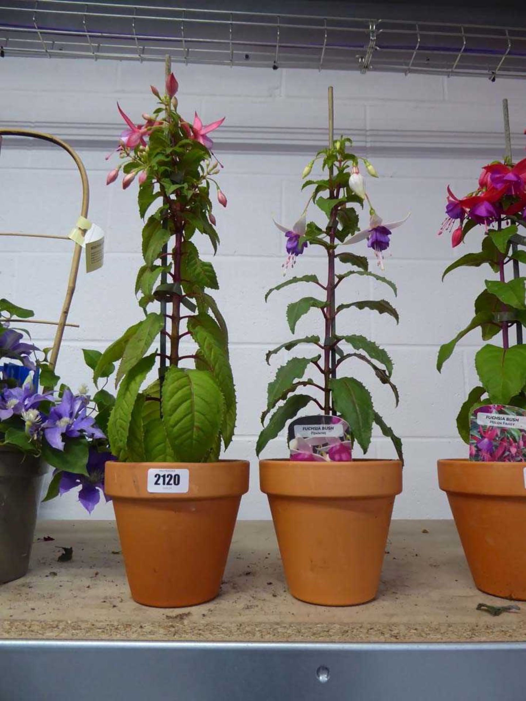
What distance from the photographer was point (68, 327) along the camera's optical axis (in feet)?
5.41

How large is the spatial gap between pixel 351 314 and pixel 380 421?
0.84 m

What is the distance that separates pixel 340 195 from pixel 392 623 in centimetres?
73

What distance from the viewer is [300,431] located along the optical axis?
2.61ft

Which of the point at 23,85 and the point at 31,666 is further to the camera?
the point at 23,85

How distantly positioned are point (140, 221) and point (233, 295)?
0.37m

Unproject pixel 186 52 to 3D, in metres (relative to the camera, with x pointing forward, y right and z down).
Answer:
(1.64, -0.23, -0.88)

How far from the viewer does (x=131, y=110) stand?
5.74 ft

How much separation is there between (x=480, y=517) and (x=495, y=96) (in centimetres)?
152

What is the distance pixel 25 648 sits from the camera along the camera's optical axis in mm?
536

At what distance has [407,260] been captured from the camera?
66.2 inches

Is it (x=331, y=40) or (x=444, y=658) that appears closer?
(x=444, y=658)

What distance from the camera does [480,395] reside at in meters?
0.89

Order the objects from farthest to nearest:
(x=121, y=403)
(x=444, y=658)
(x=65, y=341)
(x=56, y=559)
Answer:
(x=65, y=341)
(x=56, y=559)
(x=121, y=403)
(x=444, y=658)

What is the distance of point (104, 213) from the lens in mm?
1680

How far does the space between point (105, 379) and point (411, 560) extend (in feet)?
3.72

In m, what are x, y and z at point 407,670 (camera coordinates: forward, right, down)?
(0.53, 0.14, 0.31)

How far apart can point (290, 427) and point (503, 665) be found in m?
0.40

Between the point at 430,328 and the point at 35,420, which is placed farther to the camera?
the point at 430,328

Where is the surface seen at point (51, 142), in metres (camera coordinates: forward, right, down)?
(1.70, -0.65, -0.64)

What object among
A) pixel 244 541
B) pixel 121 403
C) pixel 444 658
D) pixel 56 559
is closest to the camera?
pixel 444 658

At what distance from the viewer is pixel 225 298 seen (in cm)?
166

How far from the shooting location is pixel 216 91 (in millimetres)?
1757
